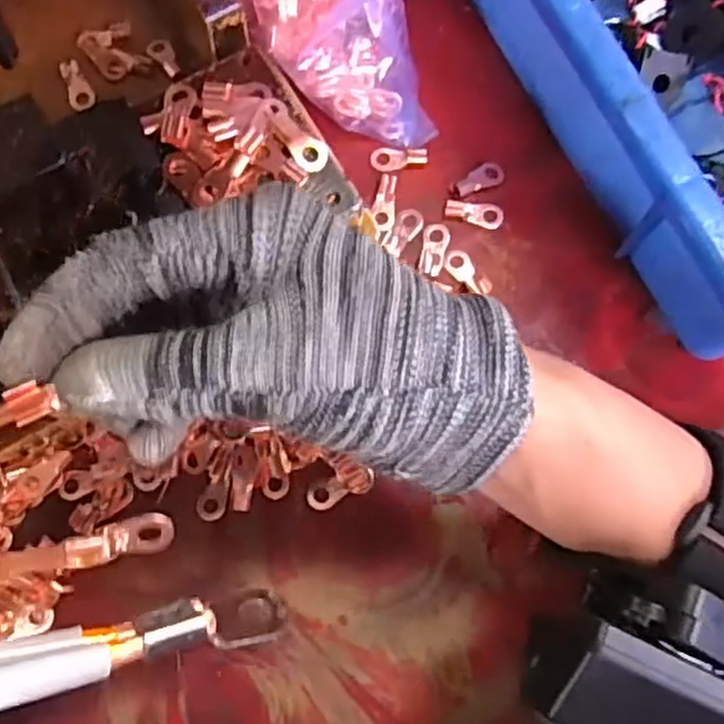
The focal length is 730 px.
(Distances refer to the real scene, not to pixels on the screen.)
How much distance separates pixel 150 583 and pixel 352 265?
0.17 m

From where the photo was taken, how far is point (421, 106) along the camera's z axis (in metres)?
0.35

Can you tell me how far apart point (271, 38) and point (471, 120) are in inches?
3.90

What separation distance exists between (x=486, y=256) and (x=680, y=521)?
151 mm

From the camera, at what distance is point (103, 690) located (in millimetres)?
273

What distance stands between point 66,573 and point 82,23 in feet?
0.82

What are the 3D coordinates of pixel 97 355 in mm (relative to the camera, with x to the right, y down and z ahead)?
(-65, -2, 174)

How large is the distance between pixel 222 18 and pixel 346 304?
0.514 feet

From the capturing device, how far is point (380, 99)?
0.34m

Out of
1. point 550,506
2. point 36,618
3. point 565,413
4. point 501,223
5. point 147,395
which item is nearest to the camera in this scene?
point 147,395

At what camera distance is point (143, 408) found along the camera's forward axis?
0.17m

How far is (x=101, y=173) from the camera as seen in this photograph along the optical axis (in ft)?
0.83

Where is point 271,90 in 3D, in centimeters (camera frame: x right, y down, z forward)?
(-3.5, -10.3, 27.5)

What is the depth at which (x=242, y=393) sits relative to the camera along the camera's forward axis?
174 millimetres

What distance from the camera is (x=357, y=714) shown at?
0.27 m

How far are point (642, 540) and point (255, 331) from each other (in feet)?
0.41

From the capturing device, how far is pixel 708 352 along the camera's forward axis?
0.31 m

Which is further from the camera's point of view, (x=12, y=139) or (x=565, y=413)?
(x=12, y=139)

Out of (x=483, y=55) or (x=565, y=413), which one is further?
(x=483, y=55)

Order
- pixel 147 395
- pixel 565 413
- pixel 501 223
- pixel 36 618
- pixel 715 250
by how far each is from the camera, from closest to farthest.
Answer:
1. pixel 147 395
2. pixel 565 413
3. pixel 715 250
4. pixel 36 618
5. pixel 501 223

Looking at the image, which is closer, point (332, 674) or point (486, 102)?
point (332, 674)

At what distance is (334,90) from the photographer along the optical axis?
1.098ft

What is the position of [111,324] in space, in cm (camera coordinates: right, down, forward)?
(-6.5, -1.0, 18.4)
